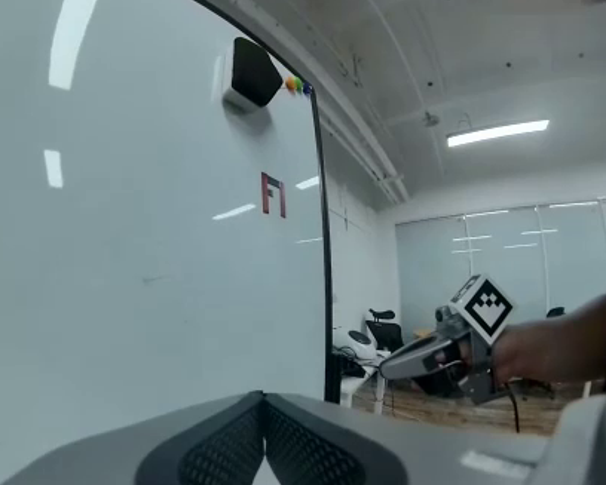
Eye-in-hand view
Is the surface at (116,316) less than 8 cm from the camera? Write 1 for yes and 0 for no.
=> 0
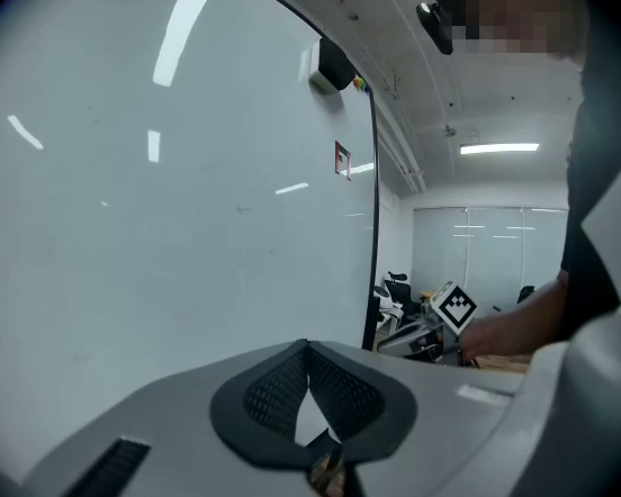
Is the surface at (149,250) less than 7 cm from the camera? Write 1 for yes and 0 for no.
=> 0
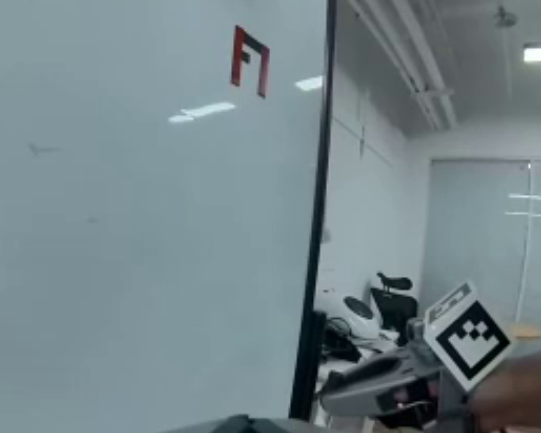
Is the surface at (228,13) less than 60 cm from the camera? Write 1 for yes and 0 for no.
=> 1
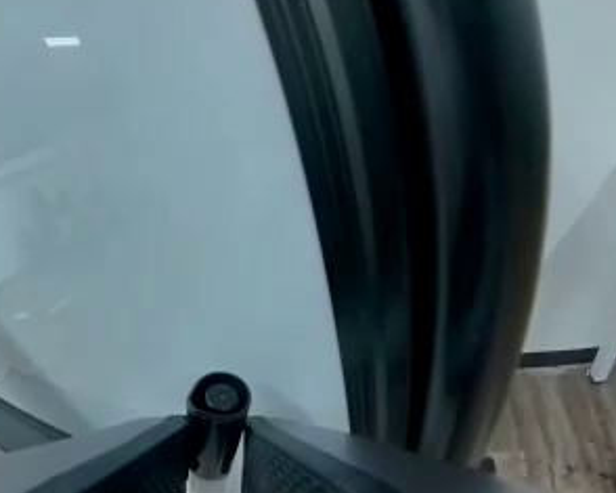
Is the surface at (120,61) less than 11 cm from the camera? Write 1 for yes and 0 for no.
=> 1
